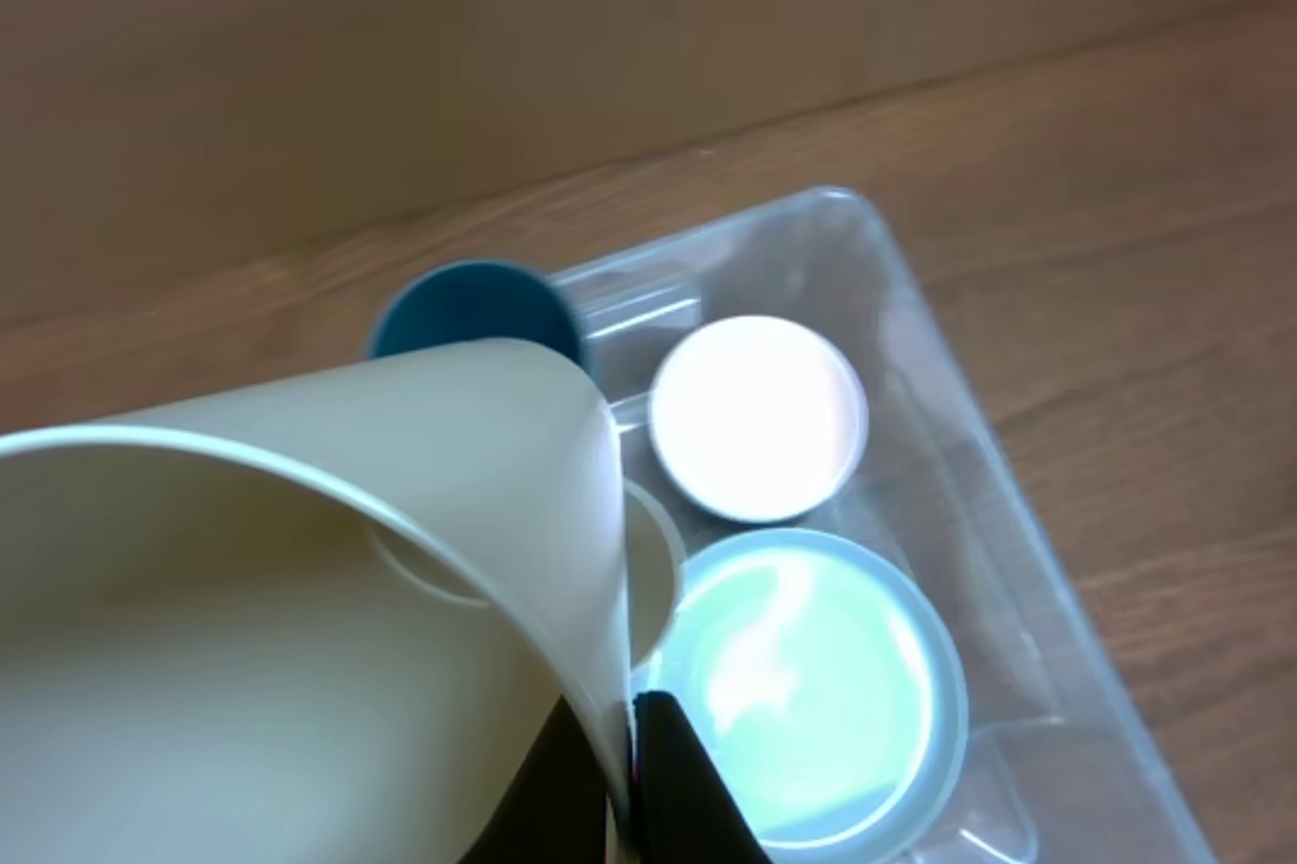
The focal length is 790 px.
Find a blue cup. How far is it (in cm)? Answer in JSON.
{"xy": [480, 300], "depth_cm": 35.1}
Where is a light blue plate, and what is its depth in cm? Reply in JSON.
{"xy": [809, 668], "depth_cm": 46.4}
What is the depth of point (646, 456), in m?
0.514
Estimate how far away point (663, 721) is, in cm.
8.2
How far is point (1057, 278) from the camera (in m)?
0.550
